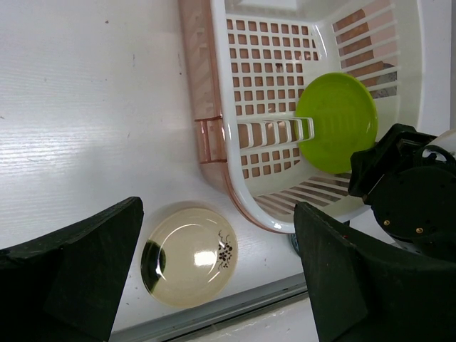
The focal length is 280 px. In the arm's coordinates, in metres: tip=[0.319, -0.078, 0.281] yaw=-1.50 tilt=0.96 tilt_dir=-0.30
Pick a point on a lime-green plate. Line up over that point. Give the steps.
Lime-green plate: pixel (336, 121)
Going straight down, the gripper lands at: (137, 182)
Error right in the picture ≈ 0.276 m
Error up in the picture ≈ 0.093 m
Picture right, in the arm's axes = (cos(yaw), sin(yaw)) = (cos(-1.50), sin(-1.50)) = (0.071, -0.997)
Picture up, in the arm's axes = (-sin(yaw), cos(yaw)) = (0.997, 0.071)
Move = error right * picture right + error up * picture up = 0.276 * (0.071, -0.997) + 0.093 * (0.997, 0.071) = (0.112, -0.269) m
Goal = tip + move = (0.319, -0.078) + (0.112, -0.269) = (0.431, -0.347) m
Length of the move = sqrt(0.112^2 + (-0.269)^2) = 0.291 m
Lined up already (within 0.02 m)? 0.291 >= 0.02, so no
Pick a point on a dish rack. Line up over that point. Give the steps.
Dish rack: pixel (221, 107)
Going straight down, the gripper lands at: (137, 182)
Error right in the picture ≈ 0.052 m
Error up in the picture ≈ 0.079 m
Picture right, in the arm's axes = (cos(yaw), sin(yaw)) = (cos(-1.50), sin(-1.50)) = (0.071, -0.997)
Picture up, in the arm's axes = (-sin(yaw), cos(yaw)) = (0.997, 0.071)
Move = error right * picture right + error up * picture up = 0.052 * (0.071, -0.997) + 0.079 * (0.997, 0.071) = (0.082, -0.046) m
Goal = tip + move = (0.319, -0.078) + (0.082, -0.046) = (0.401, -0.124) m
Length of the move = sqrt(0.082^2 + (-0.046)^2) = 0.094 m
Lined up already (within 0.02 m)? 0.094 >= 0.02, so no
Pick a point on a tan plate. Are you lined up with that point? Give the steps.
Tan plate: pixel (187, 256)
Going straight down, the gripper lands at: (137, 182)
Error right in the picture ≈ 0.073 m
Error up in the picture ≈ -0.114 m
Picture right, in the arm's axes = (cos(yaw), sin(yaw)) = (cos(-1.50), sin(-1.50)) = (0.071, -0.997)
Picture up, in the arm's axes = (-sin(yaw), cos(yaw)) = (0.997, 0.071)
Move = error right * picture right + error up * picture up = 0.073 * (0.071, -0.997) + (-0.114) * (0.997, 0.071) = (-0.108, -0.081) m
Goal = tip + move = (0.319, -0.078) + (-0.108, -0.081) = (0.211, -0.159) m
Length of the move = sqrt((-0.108)^2 + (-0.081)^2) = 0.135 m
Lined up (within 0.02 m)? 0.135 >= 0.02, so no
